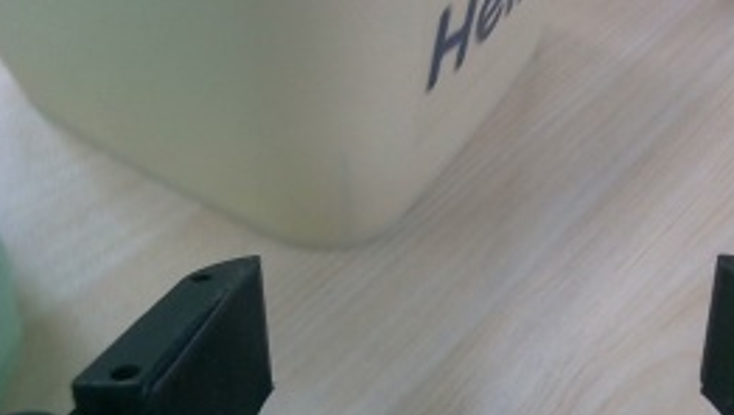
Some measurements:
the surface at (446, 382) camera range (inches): 6
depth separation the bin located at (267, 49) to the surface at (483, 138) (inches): 3
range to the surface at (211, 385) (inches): 3
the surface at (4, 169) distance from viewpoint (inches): 8
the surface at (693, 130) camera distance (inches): 8
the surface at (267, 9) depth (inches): 4
